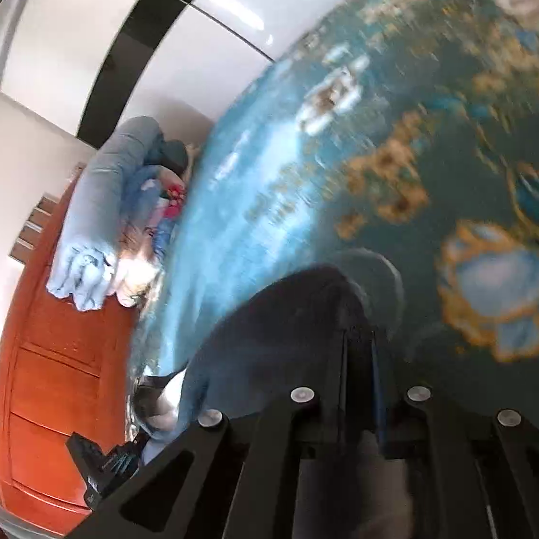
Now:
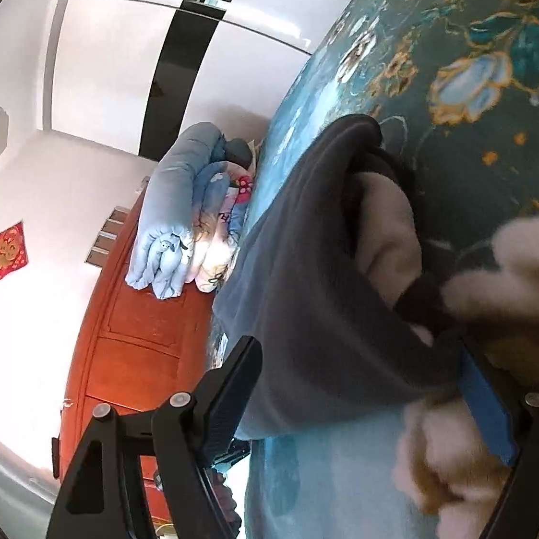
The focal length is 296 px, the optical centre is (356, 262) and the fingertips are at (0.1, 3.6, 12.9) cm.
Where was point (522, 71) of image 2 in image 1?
out of view
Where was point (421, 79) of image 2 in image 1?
[430, 219]
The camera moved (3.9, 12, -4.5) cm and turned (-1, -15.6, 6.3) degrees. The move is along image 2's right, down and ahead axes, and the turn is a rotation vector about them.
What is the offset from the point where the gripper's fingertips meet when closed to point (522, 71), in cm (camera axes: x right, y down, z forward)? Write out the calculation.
Match in image 1: out of view, so can't triangulate
Depth by eye ≈ 11.7 cm
Right of the camera ≈ 9.1 cm
Down from the camera ≈ -10.4 cm
Offset = (right, down, depth) - fingertips = (9.1, -10.4, 11.7) - (0.1, 3.6, 12.9) = (9.0, -14.0, -1.2) cm
Between the fingers? no
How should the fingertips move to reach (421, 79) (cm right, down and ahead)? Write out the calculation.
Match in image 1: (430, 219)
Lens distortion: too large to triangulate
Depth by eye ≈ 21.9 cm
Right of the camera ≈ 5.7 cm
Down from the camera ≈ -16.0 cm
Offset = (right, down, depth) - fingertips = (5.7, -16.0, 21.9) - (0.1, 3.6, 12.9) = (5.6, -19.6, 9.0) cm
Between the fingers? no
